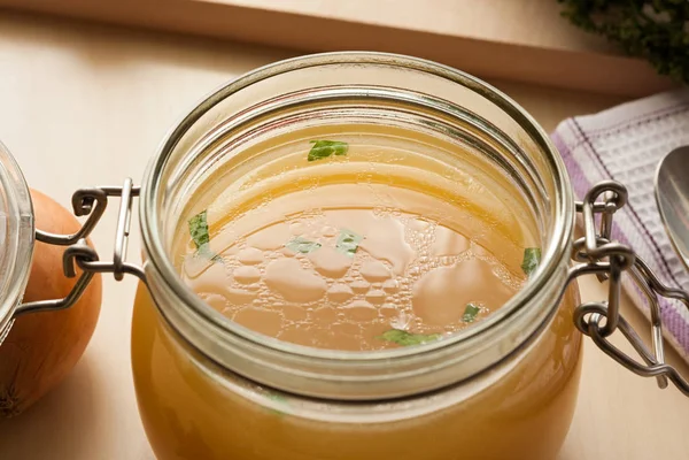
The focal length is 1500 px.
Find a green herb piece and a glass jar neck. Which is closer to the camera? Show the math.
Green herb piece: pixel (408, 337), depth ≈ 32.5 cm
Glass jar neck: pixel (378, 105), depth ≈ 36.6 cm
Comparison: 32.5 < 36.6
Answer: green herb piece
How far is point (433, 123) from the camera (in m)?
0.36
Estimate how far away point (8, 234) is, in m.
0.34
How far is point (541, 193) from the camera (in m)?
0.34
